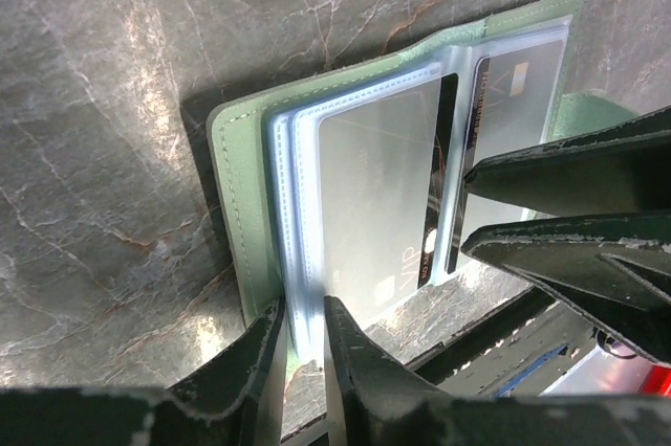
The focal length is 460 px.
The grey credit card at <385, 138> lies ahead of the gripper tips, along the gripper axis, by 0.029 metres.
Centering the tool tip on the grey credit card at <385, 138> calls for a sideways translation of 0.024 metres to the right.
